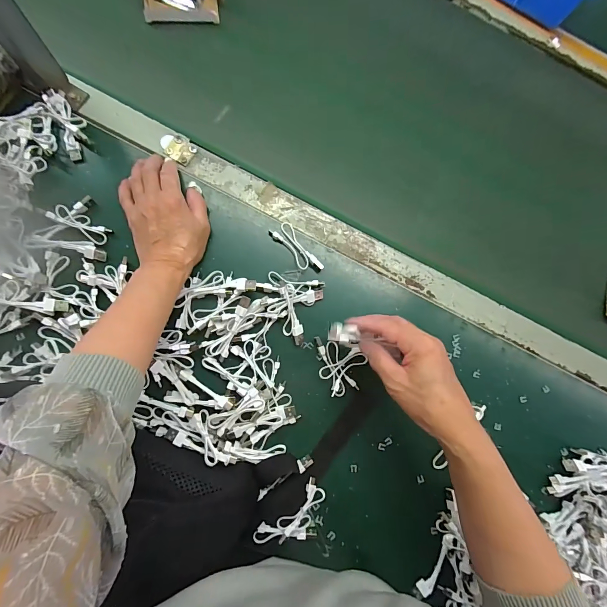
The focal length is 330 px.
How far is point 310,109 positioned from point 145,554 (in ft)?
2.41

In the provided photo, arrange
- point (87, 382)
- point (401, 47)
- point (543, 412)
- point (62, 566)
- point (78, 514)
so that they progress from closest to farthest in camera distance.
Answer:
point (62, 566)
point (78, 514)
point (87, 382)
point (543, 412)
point (401, 47)

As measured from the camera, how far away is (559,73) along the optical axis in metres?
0.51

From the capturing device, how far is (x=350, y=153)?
686 millimetres

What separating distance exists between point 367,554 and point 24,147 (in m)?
0.61

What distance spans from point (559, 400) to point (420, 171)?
0.44 m

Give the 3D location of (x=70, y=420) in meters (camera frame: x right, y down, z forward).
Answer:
(-0.150, 0.075, 0.213)

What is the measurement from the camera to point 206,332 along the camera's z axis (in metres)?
0.38

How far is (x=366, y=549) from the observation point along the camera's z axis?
1.263 ft

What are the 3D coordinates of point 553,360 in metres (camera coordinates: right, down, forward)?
(0.328, 0.075, 0.436)

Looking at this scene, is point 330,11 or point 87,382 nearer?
point 87,382

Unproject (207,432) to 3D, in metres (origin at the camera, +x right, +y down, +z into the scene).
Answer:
(-0.105, 0.142, 0.364)

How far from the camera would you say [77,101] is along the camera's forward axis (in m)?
0.41

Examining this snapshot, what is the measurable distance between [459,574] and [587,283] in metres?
0.42

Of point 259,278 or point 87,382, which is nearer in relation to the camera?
point 87,382

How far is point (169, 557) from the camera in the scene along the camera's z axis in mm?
310

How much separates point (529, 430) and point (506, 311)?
0.15 m

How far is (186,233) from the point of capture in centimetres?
36.8

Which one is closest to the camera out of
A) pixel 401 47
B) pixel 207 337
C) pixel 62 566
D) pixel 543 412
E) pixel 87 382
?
pixel 62 566

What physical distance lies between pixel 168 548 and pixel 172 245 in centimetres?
29.8

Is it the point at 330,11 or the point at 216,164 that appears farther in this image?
the point at 330,11

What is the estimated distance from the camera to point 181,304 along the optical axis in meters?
0.38

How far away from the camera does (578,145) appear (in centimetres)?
50.9
